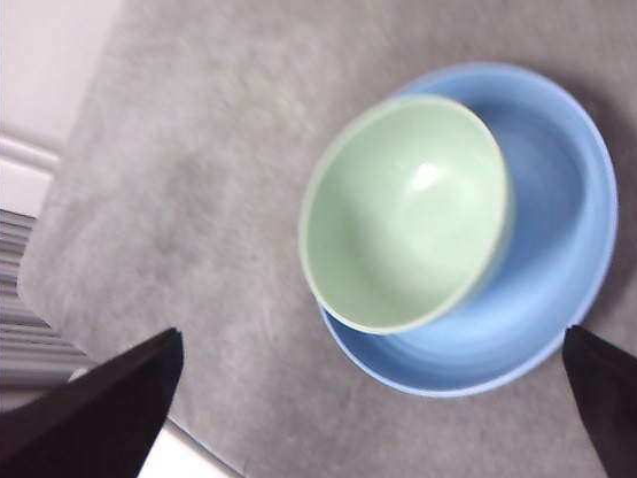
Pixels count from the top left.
Fingers closer to the blue plate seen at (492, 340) or the green bowl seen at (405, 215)? -> the blue plate
